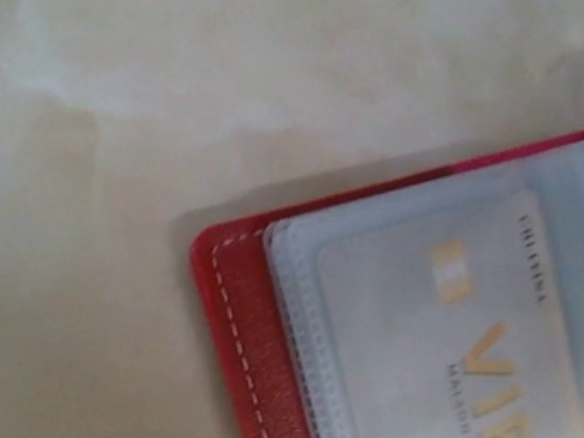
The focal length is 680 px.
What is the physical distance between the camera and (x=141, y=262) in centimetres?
10.9

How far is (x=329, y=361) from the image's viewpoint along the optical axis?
0.110 metres

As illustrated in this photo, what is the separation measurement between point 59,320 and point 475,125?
0.095 metres

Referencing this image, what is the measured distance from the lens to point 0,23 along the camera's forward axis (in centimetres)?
10.4

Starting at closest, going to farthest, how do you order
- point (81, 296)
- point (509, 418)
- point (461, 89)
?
1. point (81, 296)
2. point (509, 418)
3. point (461, 89)

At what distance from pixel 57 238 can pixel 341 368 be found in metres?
0.050

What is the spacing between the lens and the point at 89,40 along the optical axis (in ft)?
0.363

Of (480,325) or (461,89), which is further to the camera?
(461,89)

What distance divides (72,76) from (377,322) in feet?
0.207

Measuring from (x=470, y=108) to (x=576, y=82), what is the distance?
3.6 cm

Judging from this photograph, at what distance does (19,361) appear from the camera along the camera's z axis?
9.8cm

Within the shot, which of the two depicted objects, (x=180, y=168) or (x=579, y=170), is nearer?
(x=180, y=168)

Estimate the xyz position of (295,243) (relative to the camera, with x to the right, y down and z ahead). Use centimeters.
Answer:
(0.1, 0.4, 11.0)

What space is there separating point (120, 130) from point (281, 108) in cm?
3.0

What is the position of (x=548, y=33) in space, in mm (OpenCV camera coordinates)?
(61, -44, 163)

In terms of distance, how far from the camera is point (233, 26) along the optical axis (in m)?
0.123

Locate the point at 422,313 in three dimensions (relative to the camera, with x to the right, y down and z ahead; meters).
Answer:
(0.023, 0.017, 0.117)

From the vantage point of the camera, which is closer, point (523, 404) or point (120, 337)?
point (120, 337)

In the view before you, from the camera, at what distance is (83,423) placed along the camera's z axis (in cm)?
10.1

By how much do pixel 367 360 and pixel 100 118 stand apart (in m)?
0.059

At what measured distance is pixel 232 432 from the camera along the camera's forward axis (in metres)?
0.112

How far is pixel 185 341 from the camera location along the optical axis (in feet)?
0.362

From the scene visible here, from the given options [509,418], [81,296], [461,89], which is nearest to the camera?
[81,296]
